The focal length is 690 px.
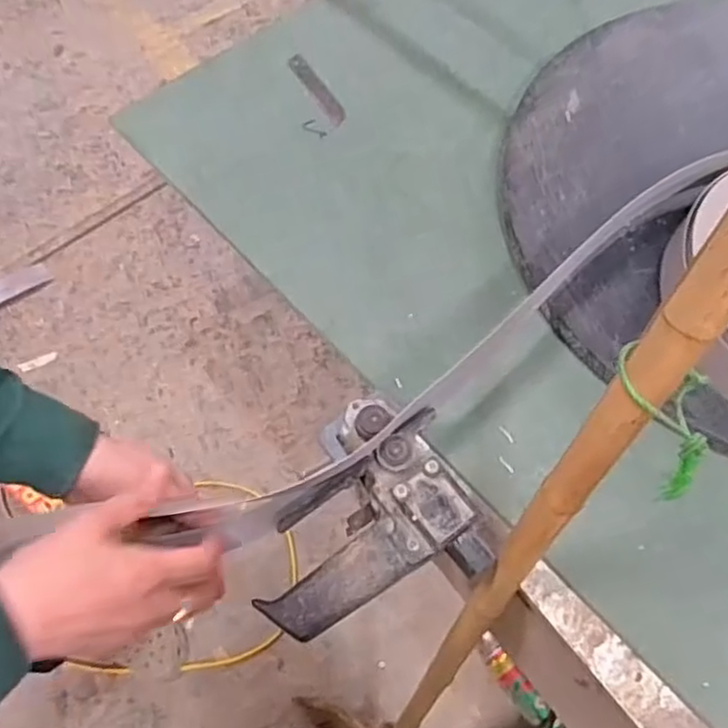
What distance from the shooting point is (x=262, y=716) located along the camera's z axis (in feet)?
3.633

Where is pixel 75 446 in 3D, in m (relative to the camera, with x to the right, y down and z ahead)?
(-0.188, 0.054, 0.448)

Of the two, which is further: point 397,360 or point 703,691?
point 397,360

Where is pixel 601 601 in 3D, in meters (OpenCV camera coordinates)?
(0.164, 0.164, 0.474)

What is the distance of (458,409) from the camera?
1.735 feet

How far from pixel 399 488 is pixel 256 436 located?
89.3 centimetres

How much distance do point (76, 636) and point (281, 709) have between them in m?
0.862

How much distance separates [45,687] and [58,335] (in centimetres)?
65.2

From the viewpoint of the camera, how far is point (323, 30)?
0.692 m

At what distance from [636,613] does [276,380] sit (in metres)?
0.970

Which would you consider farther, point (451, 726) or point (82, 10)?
point (82, 10)

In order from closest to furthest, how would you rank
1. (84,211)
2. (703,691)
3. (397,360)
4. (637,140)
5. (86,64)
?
1. (703,691)
2. (397,360)
3. (637,140)
4. (84,211)
5. (86,64)

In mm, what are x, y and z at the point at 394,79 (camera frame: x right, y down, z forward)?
(29, -279, 673)

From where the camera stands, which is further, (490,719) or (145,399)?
(145,399)

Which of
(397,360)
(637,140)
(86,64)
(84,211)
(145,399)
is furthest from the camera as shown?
(86,64)

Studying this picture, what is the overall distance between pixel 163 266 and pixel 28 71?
670 millimetres

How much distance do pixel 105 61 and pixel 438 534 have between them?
1.718 metres

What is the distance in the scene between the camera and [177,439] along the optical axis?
1315mm

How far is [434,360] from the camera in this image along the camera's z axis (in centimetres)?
54.8

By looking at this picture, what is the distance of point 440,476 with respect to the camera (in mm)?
460

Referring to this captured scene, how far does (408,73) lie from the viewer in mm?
675

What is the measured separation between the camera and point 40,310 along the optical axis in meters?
1.410

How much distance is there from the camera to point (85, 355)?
138.0 cm
